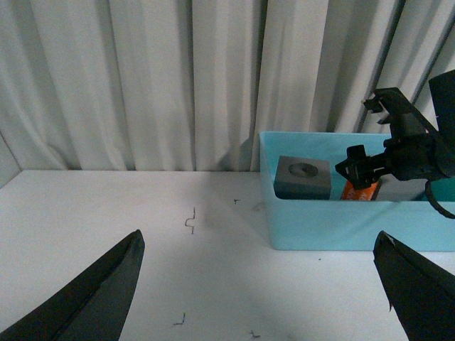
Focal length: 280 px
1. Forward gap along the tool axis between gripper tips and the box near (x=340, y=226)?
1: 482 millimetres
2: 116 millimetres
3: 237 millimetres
3: 237 millimetres
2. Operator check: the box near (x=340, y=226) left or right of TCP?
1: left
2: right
2: right
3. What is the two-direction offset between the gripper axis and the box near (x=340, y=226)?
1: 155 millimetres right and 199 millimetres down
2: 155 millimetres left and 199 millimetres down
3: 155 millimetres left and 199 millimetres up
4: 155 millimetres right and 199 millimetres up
1: 155 millimetres right and 199 millimetres down
